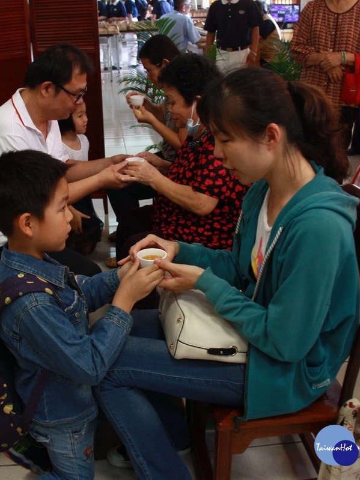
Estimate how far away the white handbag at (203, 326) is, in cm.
149.9
